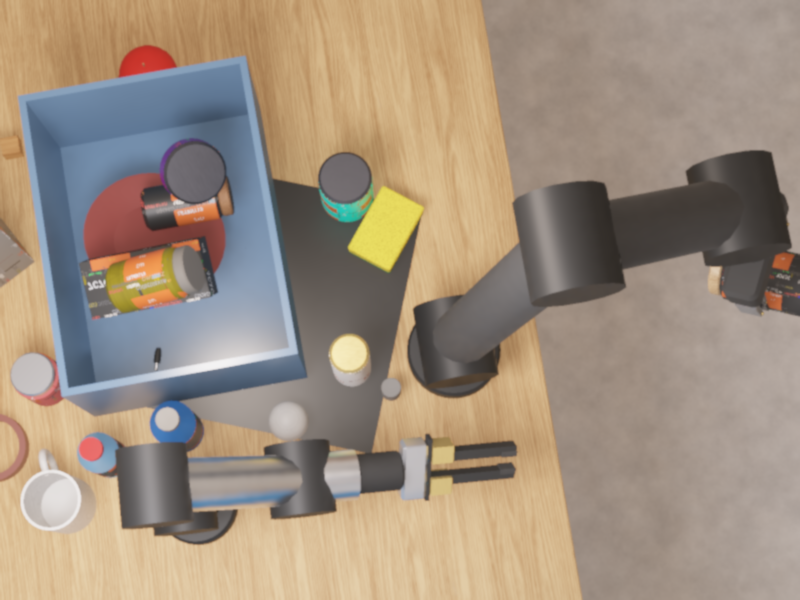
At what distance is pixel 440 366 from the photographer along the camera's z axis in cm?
210.6

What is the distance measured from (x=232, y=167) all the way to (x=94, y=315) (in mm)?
313

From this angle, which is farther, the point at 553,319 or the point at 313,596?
the point at 553,319

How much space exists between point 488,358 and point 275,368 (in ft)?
0.919

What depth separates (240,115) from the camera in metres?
2.308

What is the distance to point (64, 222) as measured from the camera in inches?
87.38

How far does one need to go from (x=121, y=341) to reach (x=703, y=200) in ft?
2.965

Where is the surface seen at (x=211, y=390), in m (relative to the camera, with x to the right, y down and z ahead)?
(-0.257, 0.123, 2.193)

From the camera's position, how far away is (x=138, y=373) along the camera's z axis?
2.241m

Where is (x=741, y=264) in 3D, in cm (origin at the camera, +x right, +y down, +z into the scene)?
(40.7, -4.2, 191.7)

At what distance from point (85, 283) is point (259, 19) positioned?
0.490m

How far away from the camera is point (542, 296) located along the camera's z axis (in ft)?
5.286

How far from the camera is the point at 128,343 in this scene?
2.249 meters

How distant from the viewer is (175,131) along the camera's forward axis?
2.306 m

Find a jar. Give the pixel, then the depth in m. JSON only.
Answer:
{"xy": [37, 378], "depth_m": 2.140}

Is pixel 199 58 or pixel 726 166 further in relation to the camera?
pixel 199 58

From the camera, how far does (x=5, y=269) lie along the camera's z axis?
2216 millimetres

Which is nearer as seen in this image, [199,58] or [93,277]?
[93,277]
